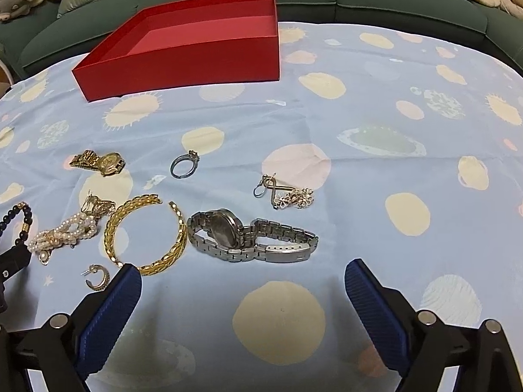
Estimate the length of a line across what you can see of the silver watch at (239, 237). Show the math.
Physical size ~ 7.3 cm
Endpoints: (186, 224), (309, 256)
Size in the image = sqrt((309 - 186)**2 + (256 - 224)**2) = 127 px
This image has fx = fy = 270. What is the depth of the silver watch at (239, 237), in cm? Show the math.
Distance = focal length * physical size / size in the image = 270 * 7.3 / 127 = 15.5 cm
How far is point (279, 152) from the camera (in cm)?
19.5
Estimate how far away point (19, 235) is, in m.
0.175
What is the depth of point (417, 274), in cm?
12.5
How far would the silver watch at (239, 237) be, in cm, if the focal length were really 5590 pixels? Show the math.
Distance = focal length * physical size / size in the image = 5590 * 7.3 / 127 = 321.3 cm
